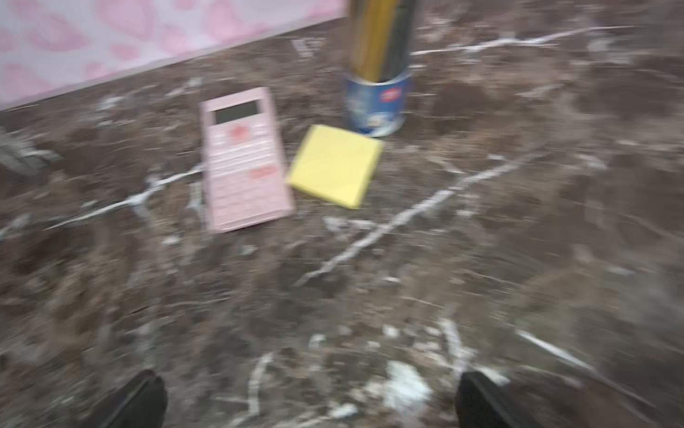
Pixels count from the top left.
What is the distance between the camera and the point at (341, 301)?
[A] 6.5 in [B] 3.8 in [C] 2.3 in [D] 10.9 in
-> D
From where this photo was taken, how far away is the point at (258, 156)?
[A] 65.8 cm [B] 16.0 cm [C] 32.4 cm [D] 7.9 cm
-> C
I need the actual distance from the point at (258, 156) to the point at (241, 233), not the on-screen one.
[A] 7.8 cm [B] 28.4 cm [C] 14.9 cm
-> A
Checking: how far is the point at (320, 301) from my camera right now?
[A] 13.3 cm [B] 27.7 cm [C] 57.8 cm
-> B
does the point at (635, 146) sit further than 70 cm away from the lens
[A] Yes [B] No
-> B
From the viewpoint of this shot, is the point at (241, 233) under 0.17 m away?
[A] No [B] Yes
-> A
